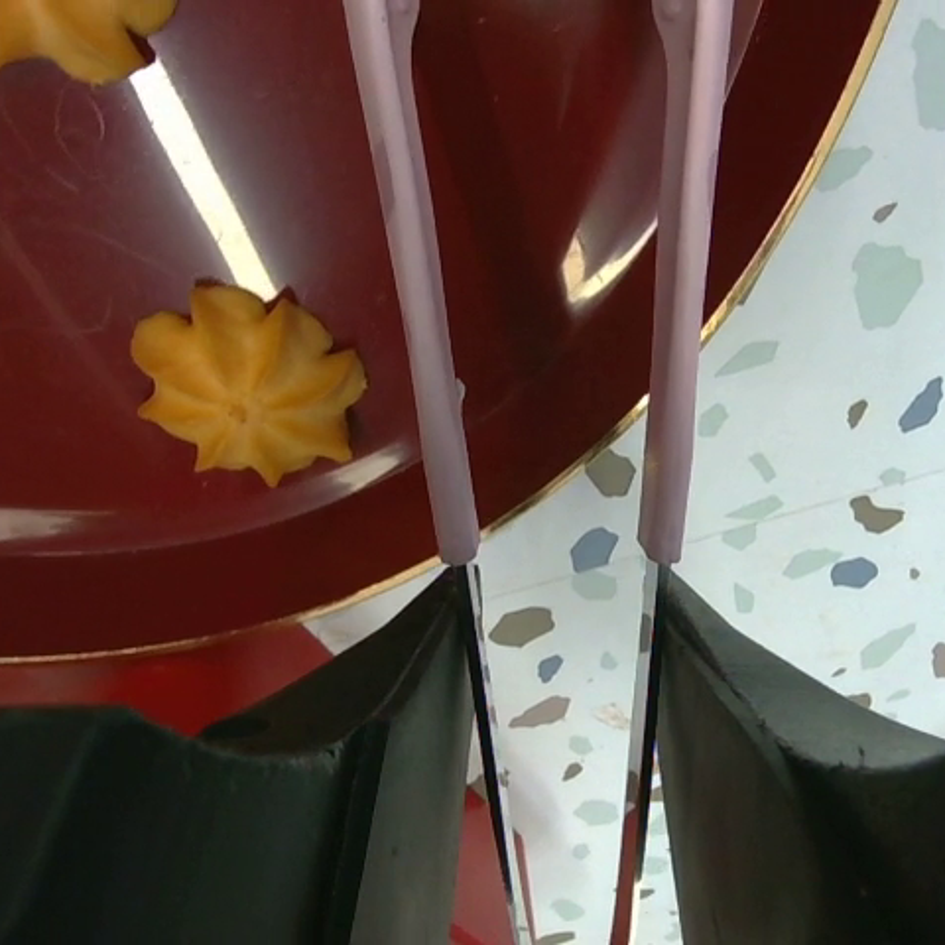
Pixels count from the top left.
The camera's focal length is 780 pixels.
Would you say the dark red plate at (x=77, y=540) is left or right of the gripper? left
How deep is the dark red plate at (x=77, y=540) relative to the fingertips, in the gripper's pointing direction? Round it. about 2 centimeters
